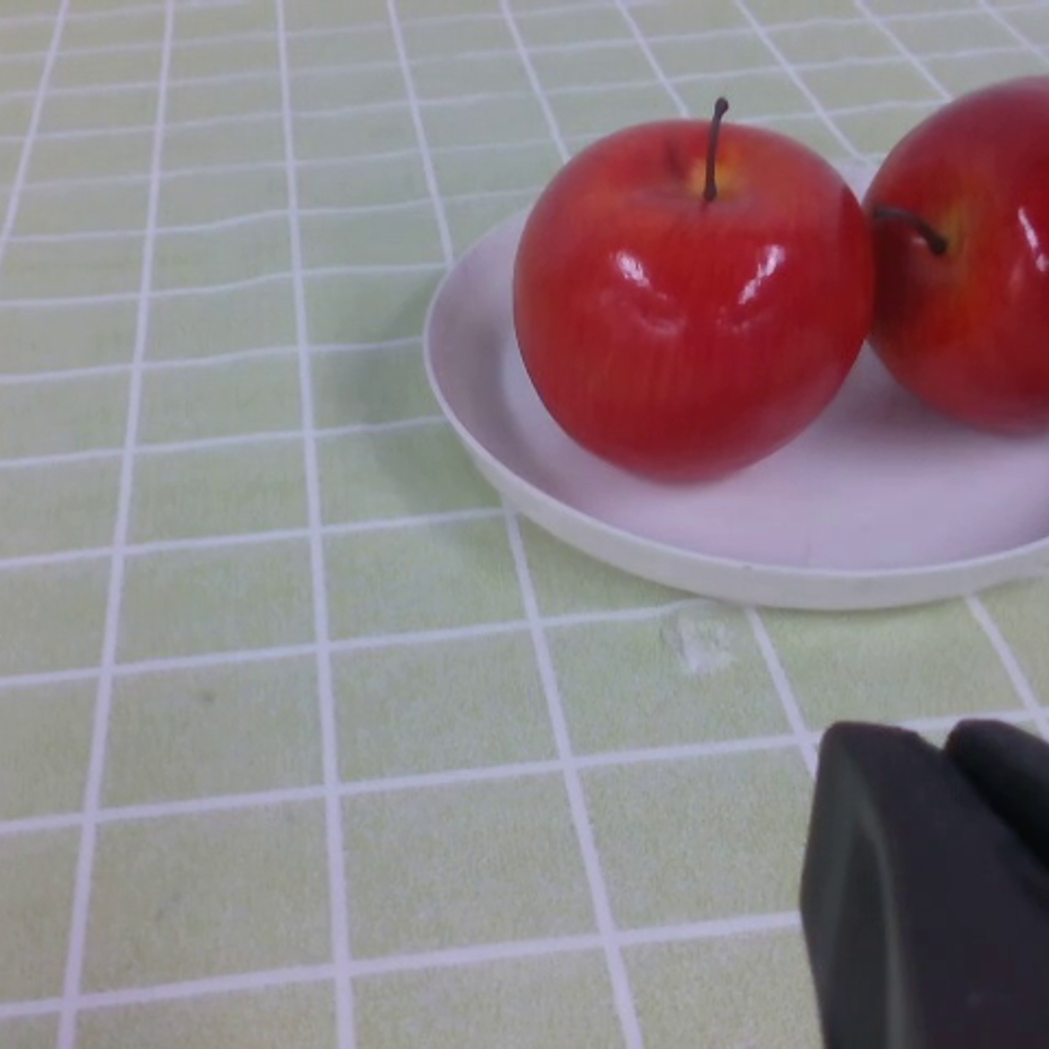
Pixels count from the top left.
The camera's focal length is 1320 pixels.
Say someone nudges the apples straight toward the middle of the picture. Would it slide right or left? -> left
Which way should the apples slide to reach the nearer side edge of the photo, right or left? -> right
To put the white plate located at x=818, y=536 at the image centre by sliding the object itself, should it move right or left? -> left
